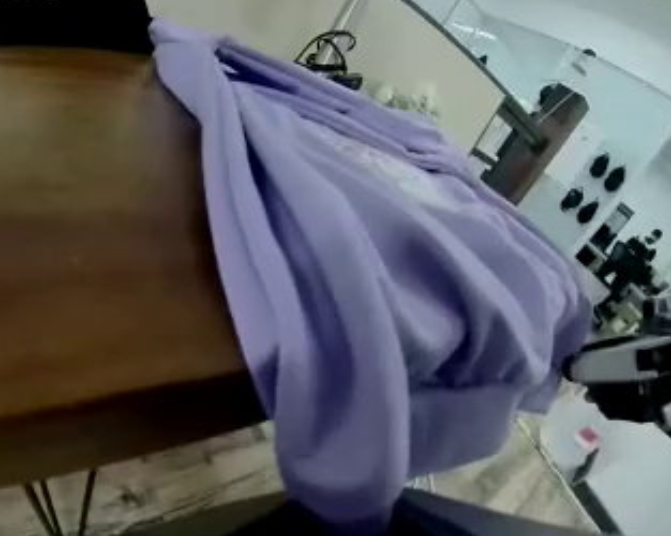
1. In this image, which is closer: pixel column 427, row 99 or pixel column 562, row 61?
Pixel column 427, row 99.
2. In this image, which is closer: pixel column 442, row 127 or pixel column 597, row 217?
Pixel column 442, row 127.
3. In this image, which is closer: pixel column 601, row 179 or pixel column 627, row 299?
Pixel column 601, row 179.
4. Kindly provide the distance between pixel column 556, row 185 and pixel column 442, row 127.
278 centimeters.
